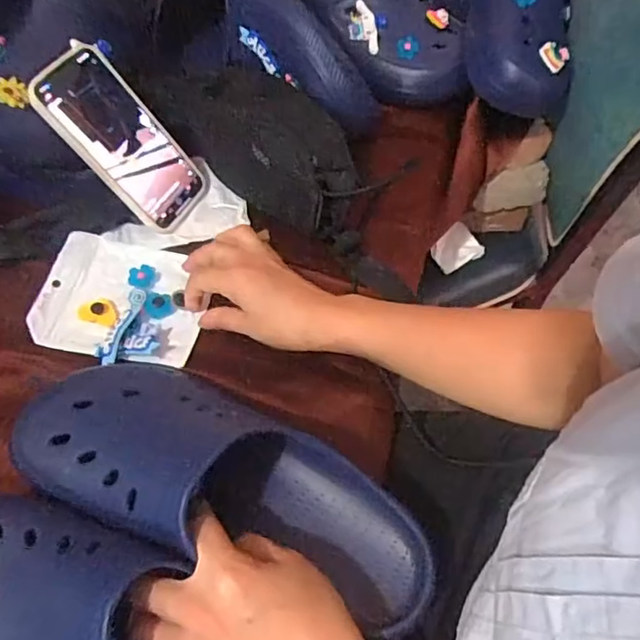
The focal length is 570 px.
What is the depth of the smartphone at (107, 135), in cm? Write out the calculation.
Opposite edges: (51, 62), (192, 210)
Actual size parallel to the image plane ≈ 18.9 cm
Size in pixels = √((192 - 51)² + (210 - 62)²) = 204 px
Distance = focal length × actual size / size in pixels = 570 × 18.9 / 204 = 52.8 cm
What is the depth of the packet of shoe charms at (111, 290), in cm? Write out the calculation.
Opposite edges: (34, 301), (200, 330)
Actual size parallel to the image plane ≈ 15.0 cm
Size in pixels = √((200 - 34)² + (330 - 301)²) = 169 px
Distance = focal length × actual size / size in pixels = 570 × 15.0 / 169 = 50.6 cm
